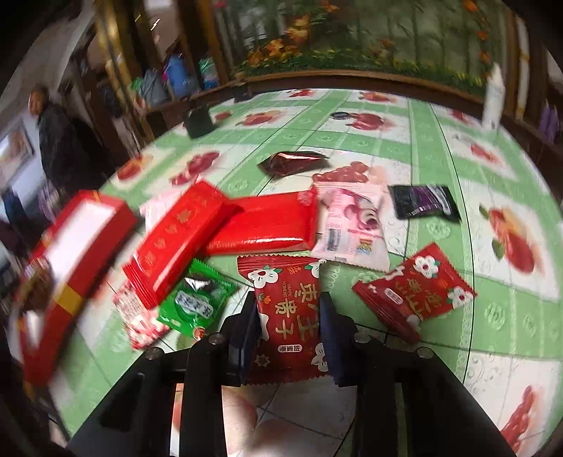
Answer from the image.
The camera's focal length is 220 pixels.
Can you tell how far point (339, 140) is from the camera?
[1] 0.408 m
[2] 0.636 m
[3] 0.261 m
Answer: 3
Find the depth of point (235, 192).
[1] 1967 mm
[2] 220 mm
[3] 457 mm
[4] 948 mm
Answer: 2
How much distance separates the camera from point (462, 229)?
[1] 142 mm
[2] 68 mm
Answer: 1
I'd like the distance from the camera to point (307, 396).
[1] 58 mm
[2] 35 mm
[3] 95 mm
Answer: 3
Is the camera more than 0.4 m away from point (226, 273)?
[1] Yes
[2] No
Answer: 2
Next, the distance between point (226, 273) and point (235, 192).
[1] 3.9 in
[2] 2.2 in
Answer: 1
